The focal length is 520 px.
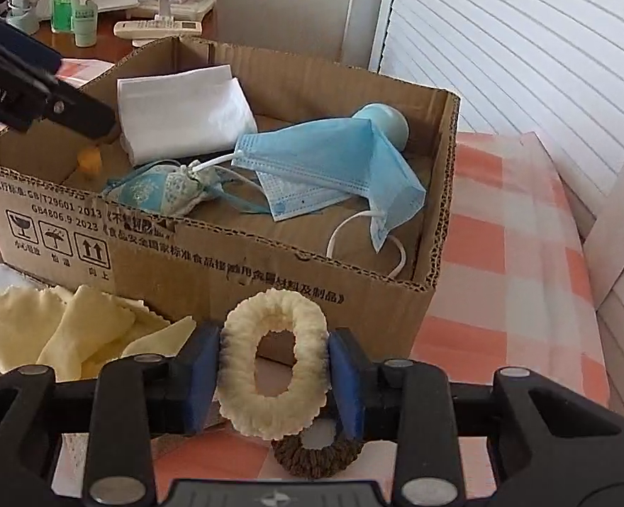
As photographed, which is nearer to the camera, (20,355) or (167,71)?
(20,355)

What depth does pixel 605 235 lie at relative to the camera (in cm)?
38.4

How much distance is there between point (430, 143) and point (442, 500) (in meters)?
0.406

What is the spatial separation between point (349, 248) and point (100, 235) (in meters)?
0.150

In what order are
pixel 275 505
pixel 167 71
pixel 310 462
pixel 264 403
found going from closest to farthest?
pixel 275 505
pixel 264 403
pixel 310 462
pixel 167 71

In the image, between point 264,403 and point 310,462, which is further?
point 310,462

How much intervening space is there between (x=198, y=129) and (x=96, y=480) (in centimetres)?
34.9

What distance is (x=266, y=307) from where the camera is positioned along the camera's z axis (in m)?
0.155

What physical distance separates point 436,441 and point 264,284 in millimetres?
169

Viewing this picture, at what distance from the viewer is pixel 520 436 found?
7.3cm

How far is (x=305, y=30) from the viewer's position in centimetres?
104.2

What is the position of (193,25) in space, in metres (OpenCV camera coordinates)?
(-0.181, -0.352, 0.749)

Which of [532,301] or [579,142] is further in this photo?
[579,142]

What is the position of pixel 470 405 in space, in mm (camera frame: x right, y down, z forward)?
(29, 28, 91)

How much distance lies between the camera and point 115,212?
234mm

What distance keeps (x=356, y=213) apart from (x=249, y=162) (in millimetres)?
80

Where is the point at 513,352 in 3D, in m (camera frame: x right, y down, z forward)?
(0.120, 0.060, 0.296)

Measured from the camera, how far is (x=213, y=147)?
382 mm

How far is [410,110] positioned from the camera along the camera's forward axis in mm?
424

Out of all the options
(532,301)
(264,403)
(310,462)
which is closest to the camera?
(264,403)

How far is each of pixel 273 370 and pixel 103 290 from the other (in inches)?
4.00

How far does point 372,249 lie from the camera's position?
0.327m

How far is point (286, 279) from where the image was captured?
23.1 centimetres
